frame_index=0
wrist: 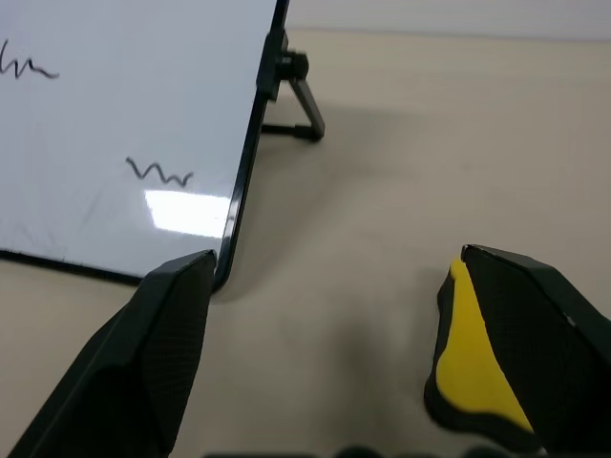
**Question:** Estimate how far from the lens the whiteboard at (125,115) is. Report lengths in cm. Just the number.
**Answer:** 19.2

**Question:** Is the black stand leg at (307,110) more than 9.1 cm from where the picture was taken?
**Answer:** yes

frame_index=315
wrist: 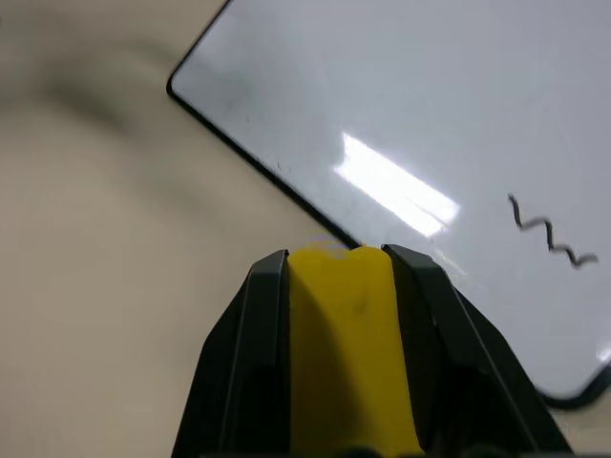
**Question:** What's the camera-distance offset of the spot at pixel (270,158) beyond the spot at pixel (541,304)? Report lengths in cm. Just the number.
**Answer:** 6.4

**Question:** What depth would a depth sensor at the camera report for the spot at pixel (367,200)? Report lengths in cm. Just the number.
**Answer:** 17.8

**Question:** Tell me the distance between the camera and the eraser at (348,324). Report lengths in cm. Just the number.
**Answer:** 8.3

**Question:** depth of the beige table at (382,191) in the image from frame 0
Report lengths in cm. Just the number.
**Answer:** 22.6

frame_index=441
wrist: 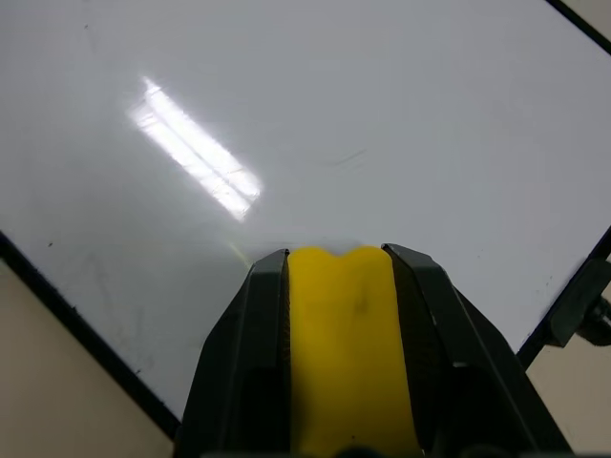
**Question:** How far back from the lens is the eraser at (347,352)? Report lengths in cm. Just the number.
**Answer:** 7.8

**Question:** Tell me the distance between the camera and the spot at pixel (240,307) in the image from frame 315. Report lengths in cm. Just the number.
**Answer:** 7.5

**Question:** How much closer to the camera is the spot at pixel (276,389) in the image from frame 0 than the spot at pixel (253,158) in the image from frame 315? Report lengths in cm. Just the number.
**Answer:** 5.7

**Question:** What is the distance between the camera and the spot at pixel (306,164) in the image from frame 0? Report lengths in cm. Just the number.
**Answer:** 24.4

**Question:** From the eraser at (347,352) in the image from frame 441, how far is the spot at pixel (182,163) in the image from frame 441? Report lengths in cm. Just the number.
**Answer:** 7.0

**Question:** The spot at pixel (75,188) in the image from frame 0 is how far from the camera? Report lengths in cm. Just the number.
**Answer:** 18.9

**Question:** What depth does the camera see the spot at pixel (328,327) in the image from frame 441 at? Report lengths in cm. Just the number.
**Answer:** 8.2

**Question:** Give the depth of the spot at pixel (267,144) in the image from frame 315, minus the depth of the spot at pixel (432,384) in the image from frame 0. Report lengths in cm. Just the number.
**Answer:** 6.1

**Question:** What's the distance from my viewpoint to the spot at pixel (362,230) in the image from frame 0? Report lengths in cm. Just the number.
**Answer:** 20.7

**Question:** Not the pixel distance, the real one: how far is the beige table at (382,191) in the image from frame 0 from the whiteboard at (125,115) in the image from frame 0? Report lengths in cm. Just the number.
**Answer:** 14.7

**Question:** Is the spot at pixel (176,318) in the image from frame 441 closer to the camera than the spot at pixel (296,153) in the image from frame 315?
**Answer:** yes

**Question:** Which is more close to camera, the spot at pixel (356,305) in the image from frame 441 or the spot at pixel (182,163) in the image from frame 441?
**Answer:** spot at pixel (356,305) in the image from frame 441

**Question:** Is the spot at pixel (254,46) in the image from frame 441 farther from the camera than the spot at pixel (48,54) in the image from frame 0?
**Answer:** no

